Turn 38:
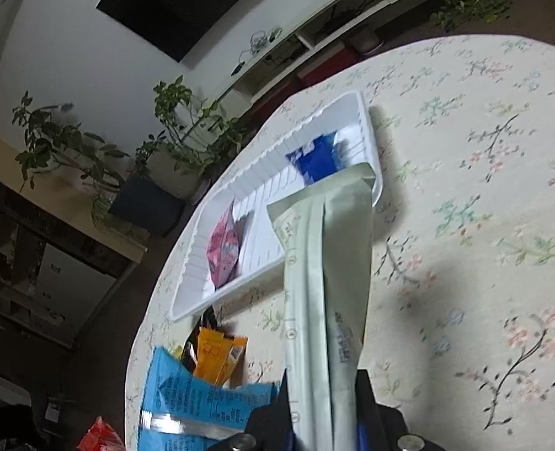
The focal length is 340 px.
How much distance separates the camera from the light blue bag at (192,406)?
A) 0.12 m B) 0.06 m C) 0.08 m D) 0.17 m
D) 0.17 m

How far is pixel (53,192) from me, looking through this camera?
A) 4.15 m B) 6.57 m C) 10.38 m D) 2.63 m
D) 2.63 m

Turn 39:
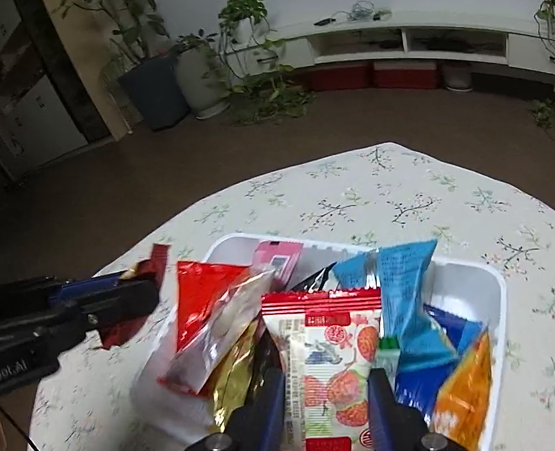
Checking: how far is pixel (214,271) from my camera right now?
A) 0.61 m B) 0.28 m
B) 0.28 m

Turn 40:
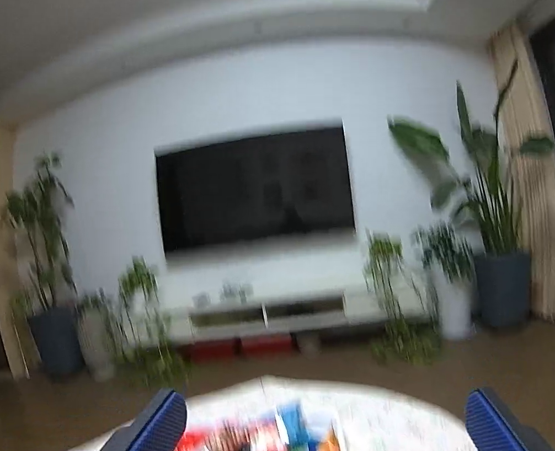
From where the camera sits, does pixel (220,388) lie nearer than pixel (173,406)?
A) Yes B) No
B) No

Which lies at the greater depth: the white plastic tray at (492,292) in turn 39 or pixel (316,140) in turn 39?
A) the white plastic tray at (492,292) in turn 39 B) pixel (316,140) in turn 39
B) pixel (316,140) in turn 39

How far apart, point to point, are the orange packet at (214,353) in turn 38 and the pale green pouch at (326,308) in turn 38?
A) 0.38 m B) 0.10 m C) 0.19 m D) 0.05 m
C) 0.19 m

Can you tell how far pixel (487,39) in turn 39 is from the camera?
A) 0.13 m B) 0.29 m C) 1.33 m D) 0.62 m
C) 1.33 m

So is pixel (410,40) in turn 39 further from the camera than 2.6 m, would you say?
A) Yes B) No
B) No

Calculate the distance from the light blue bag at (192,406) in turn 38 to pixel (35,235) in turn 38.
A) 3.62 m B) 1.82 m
A) 3.62 m

